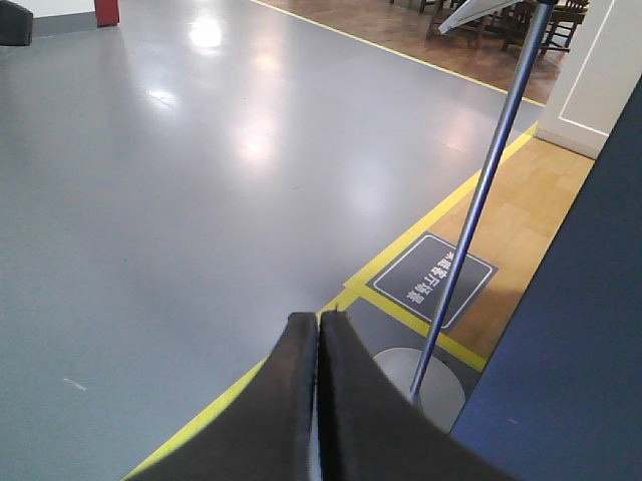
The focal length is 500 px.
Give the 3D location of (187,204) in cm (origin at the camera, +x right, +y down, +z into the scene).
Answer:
(-50.1, -8.7, 190.0)

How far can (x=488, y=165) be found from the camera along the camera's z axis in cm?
88.5

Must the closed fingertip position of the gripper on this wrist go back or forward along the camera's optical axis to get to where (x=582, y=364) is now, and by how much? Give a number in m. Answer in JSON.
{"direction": "forward", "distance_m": 0.466}

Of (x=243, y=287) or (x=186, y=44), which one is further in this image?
(x=186, y=44)

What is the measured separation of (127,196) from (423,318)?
3.838 feet

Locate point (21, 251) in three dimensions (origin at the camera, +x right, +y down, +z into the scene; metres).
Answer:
(-0.946, 0.073, 1.611)

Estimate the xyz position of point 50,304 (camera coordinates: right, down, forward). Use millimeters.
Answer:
(-768, 218, 1448)

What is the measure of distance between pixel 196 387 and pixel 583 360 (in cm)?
96.1

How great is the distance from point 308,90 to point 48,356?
6.917ft

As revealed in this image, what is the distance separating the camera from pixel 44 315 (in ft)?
4.635

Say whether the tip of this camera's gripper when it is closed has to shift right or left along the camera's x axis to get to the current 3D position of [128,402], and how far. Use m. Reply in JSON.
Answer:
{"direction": "left", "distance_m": 0.461}

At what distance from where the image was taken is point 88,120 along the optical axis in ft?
7.694

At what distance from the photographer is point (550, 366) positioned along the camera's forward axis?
24.15 inches

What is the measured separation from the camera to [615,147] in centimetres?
47.4

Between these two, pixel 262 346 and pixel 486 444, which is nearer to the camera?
pixel 486 444

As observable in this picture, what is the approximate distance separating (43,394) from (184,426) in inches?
13.88

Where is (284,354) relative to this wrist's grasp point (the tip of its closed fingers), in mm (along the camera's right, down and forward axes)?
(-7, -6, -25)

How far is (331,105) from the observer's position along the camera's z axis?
2.827 metres

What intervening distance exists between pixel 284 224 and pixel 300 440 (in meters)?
1.809

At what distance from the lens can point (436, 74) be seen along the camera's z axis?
3476 millimetres

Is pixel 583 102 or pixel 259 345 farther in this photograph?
pixel 583 102

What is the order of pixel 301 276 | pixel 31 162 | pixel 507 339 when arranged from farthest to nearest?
pixel 31 162 > pixel 301 276 > pixel 507 339

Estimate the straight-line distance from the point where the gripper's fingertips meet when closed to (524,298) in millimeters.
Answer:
542

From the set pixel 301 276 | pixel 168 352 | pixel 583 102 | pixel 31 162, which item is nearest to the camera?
pixel 168 352

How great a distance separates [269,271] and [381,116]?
1.464 meters

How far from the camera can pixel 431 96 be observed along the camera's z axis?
3131mm

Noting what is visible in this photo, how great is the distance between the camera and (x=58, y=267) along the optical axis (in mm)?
1571
